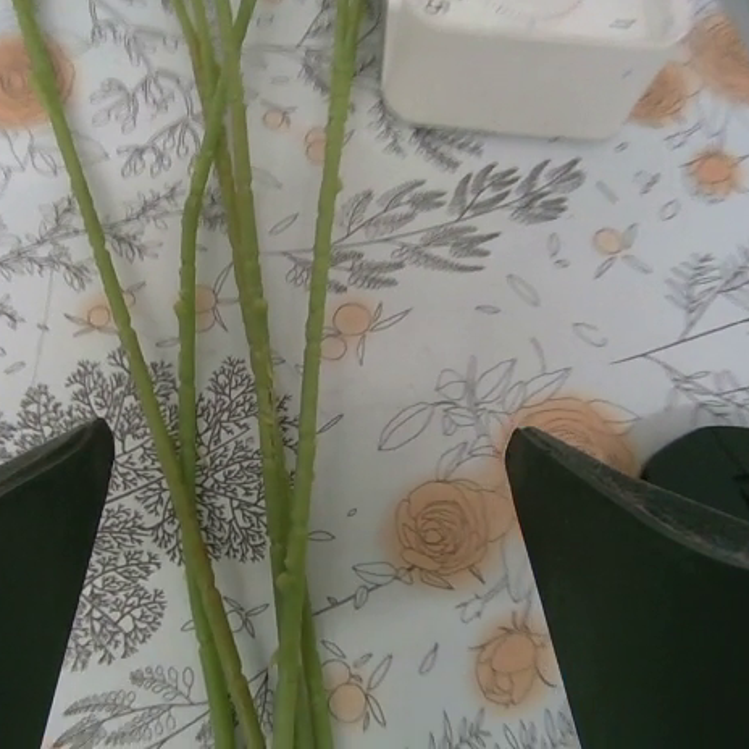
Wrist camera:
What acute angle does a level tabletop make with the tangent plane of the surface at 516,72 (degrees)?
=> 67 degrees
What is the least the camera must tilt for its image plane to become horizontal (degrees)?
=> 17 degrees
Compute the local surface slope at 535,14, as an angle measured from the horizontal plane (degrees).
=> 3 degrees
